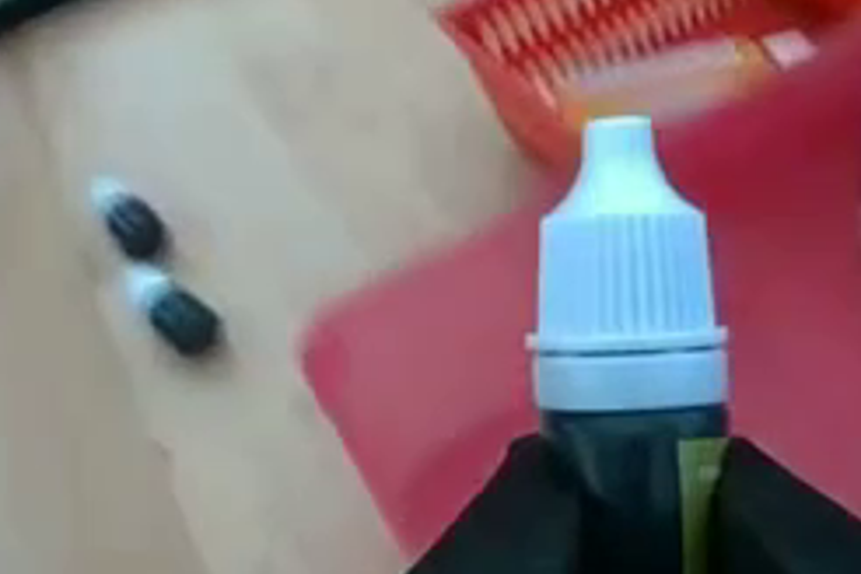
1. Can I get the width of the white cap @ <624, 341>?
0.6 inches
